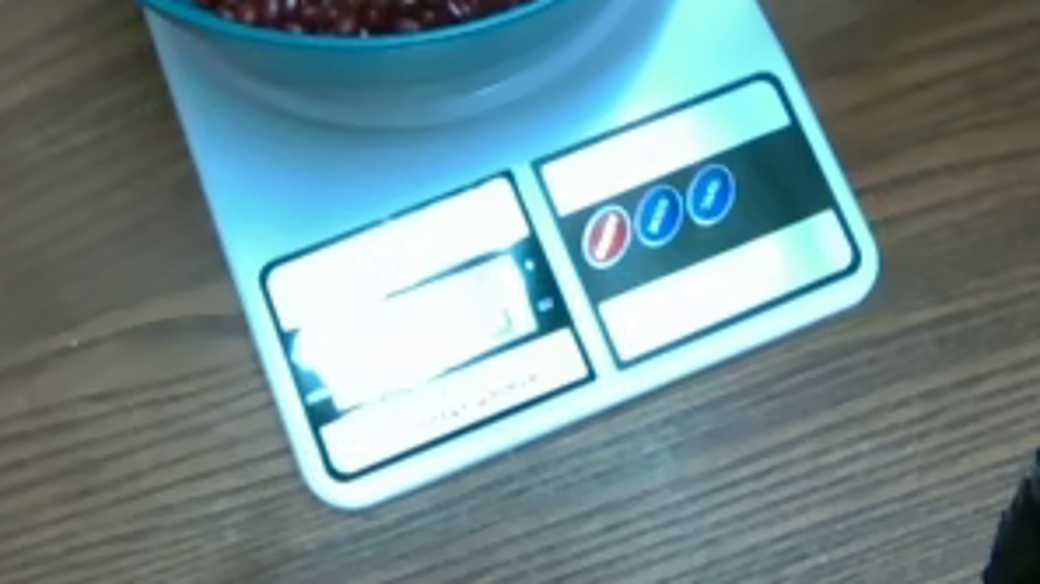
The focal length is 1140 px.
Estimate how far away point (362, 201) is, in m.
0.285
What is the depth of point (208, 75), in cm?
29.4
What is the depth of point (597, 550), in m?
0.275
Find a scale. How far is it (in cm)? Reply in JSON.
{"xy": [520, 243], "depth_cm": 28.3}
